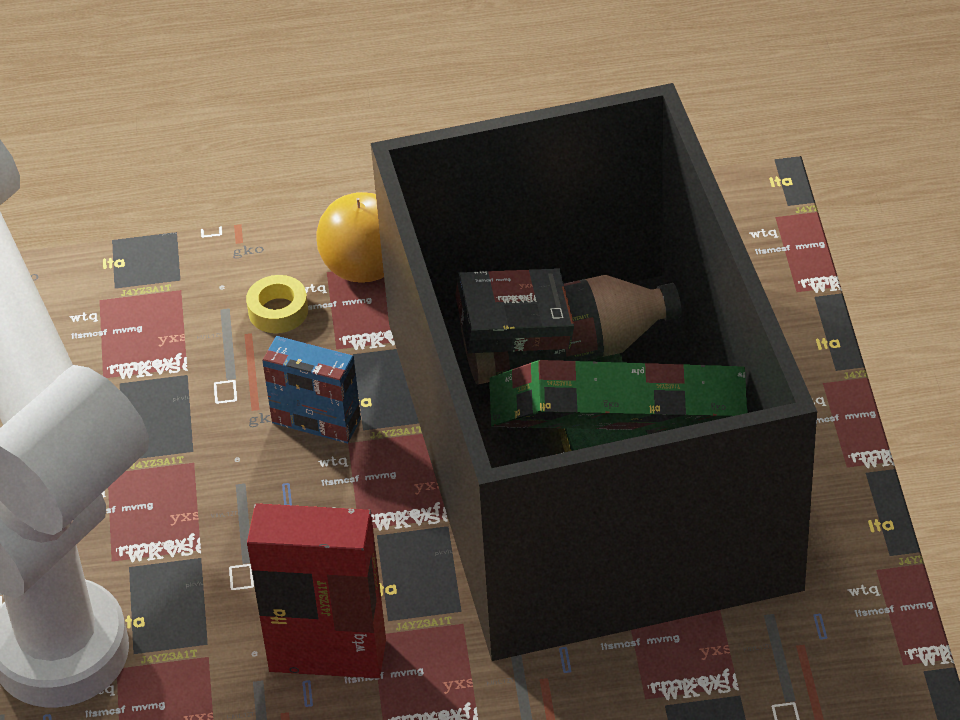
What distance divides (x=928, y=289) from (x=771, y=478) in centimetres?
158.8

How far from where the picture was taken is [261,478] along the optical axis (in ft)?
7.582

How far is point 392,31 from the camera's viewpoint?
401.9 centimetres

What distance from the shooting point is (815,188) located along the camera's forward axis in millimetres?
3759

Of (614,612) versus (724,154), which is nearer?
(614,612)

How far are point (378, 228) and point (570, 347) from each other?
0.757 ft

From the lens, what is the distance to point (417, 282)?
2.152 metres

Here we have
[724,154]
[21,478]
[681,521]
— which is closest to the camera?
[21,478]

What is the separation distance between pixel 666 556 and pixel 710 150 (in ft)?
5.765

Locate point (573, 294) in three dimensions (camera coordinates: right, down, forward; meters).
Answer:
(0.078, -0.055, 2.291)

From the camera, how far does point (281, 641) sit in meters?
2.142

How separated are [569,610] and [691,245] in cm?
34.5

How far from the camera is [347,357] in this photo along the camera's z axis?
228.8 centimetres

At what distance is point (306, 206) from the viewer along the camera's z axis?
3780 mm

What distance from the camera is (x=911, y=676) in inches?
84.45

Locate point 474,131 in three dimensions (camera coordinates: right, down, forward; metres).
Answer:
(-0.005, -0.189, 2.265)

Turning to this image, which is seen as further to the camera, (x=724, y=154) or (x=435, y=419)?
(x=724, y=154)

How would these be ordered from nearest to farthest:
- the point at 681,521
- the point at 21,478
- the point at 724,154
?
the point at 21,478 < the point at 681,521 < the point at 724,154

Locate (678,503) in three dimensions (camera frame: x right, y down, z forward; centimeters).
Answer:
(15.1, 10.9, 208.4)

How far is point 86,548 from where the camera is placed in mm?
2269

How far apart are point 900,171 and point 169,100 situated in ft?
3.431

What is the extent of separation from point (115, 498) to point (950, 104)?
6.216ft

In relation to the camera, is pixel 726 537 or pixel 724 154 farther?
pixel 724 154
